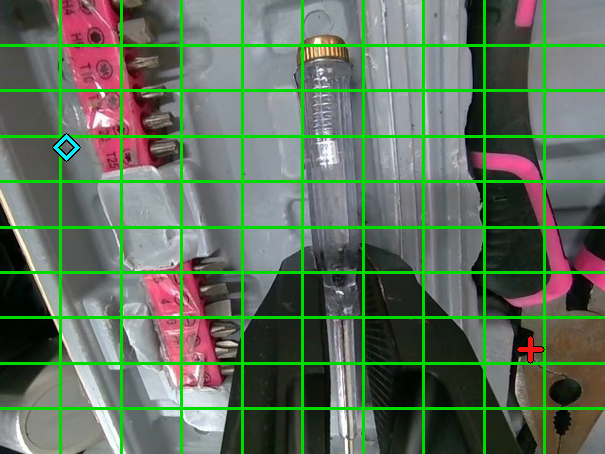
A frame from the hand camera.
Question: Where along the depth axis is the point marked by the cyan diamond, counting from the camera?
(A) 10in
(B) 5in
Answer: (B)

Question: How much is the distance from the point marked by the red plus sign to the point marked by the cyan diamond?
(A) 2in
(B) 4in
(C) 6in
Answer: (C)

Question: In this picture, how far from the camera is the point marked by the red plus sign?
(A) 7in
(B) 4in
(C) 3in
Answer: (B)

